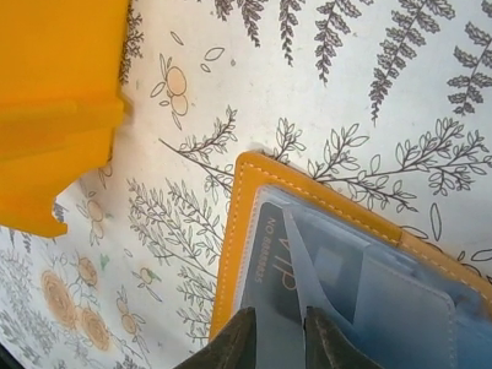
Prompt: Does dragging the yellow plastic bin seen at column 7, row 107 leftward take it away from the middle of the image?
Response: yes

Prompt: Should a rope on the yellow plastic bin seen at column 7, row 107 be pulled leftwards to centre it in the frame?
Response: no

